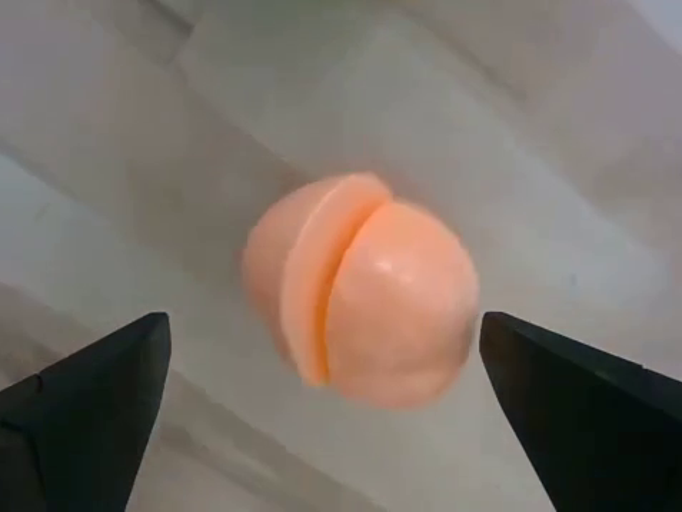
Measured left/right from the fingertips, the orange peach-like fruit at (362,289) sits 0.004 m to the right.
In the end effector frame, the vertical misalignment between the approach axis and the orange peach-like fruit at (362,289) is 0.014 m up.
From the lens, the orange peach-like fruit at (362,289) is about 0.099 m away.
